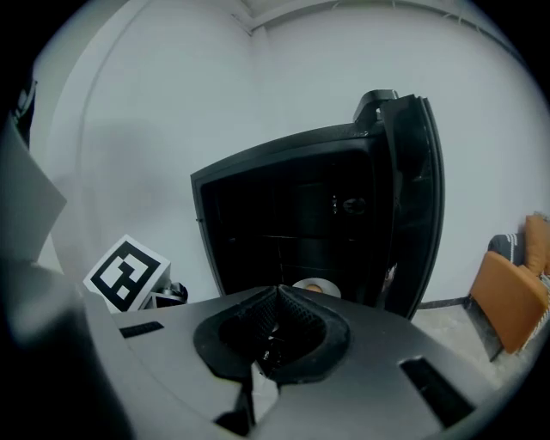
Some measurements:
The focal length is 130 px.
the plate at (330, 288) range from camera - 14.2 inches
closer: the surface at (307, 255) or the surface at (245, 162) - the surface at (245, 162)
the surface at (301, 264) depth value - 21.4 inches
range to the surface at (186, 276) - 16.8 inches
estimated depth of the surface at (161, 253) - 13.7 inches
